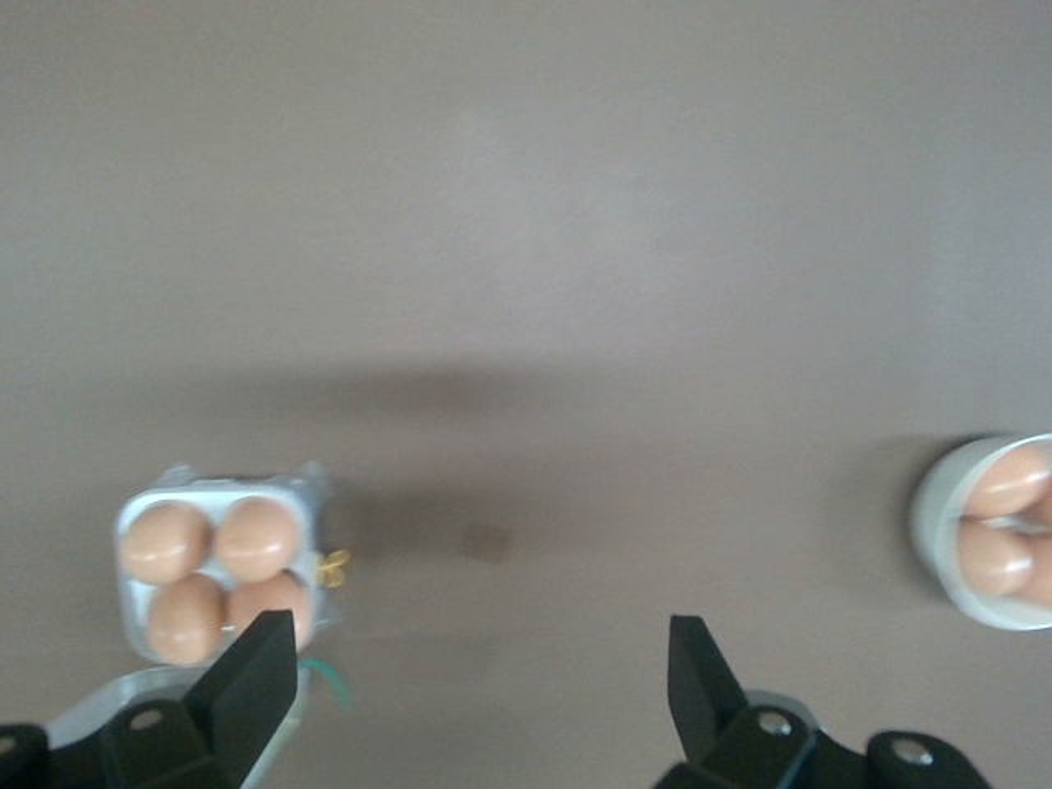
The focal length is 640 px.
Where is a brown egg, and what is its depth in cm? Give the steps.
Position in the image: (166, 541)
Opposite edges: (138, 516), (191, 569)
Size in the image = √((191 - 138)² + (569 - 516)²) = 75 px
Real size ≈ 3.8 cm
Depth = focal length · real size / size in the image = 640 · 3.8 / 75 = 32.4 cm
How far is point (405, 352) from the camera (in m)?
0.375
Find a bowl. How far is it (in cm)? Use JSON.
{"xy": [937, 510], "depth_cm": 37.8}
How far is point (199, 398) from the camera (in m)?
0.372
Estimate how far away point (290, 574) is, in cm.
35.2
